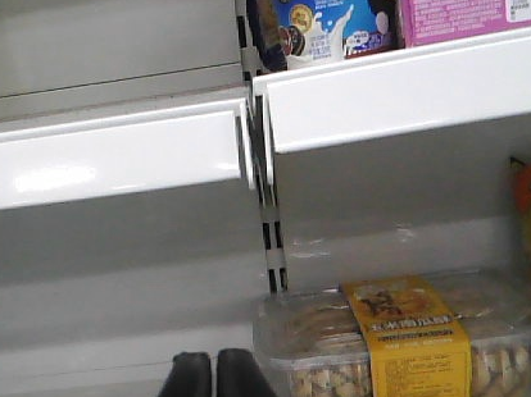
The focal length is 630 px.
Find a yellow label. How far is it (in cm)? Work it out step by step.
Location: (417, 342)
Opposite edges: (370, 364), (468, 341)
Size in the image = sqrt((468 - 370)**2 + (364 - 341)**2) = 101 px
Real size ~ 7.1 cm
Distance from the camera = focal length * real size / size in the image = 630 * 7.1 / 101 = 44.3 cm
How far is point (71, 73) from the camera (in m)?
0.60
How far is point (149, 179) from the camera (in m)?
0.26
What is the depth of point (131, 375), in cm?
67.3
